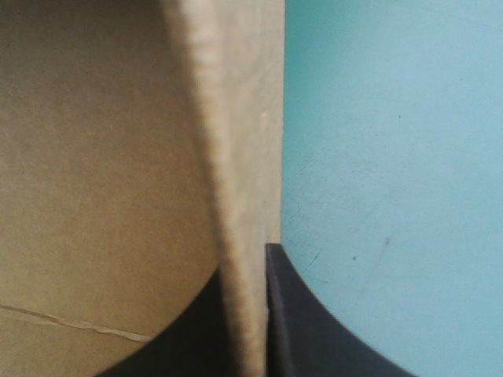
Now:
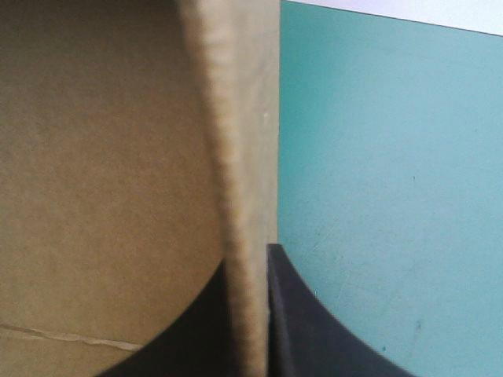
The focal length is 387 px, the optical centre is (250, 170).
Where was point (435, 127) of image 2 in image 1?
[424, 71]
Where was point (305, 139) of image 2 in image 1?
[302, 73]
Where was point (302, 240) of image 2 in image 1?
[290, 164]
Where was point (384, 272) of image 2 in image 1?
[362, 195]
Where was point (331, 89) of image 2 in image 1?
[331, 28]
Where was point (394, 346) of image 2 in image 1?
[363, 257]
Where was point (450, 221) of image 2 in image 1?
[427, 155]
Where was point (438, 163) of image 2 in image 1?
[423, 104]
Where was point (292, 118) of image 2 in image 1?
[292, 53]
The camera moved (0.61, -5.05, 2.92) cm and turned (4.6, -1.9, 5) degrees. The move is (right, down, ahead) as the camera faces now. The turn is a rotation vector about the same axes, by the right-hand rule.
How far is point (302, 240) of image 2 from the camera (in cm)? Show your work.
Same point in image 1: (290, 164)
Lens distortion: small
With the camera's turn undone = (290, 164) rotated by (-4.6, 1.9, -5) degrees = (304, 191)
Parallax in y = 191 − 240 = -49 px
Pixels from centre = 191 − 170 = 21 px
Depth = (focal length × move down − pixels from centre × move ahead) ÷ parallax = (387 × (-5.05) − 21 × 2.92) ÷ (-49) = (-1954.35 − 61.32) ÷ (-49) = -2015.67 ÷ (-49) = 41.1 cm
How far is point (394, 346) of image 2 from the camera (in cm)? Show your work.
Same point in image 1: (363, 257)
Lens distortion: small
With the camera's turn undone = (363, 257) rotated by (-4.6, 1.9, -5) degrees = (388, 280)
Parallax in y = 280 − 346 = -66 px
Pixels from centre = 280 − 170 = 110 px
Depth = (focal length × move down − pixels from centre × move ahead) ÷ parallax = (387 × (-5.05) − 110 × 2.92) ÷ (-66) = (-1954.35 − 321.2) ÷ (-66) = -2275.55 ÷ (-66) = 34.5 cm
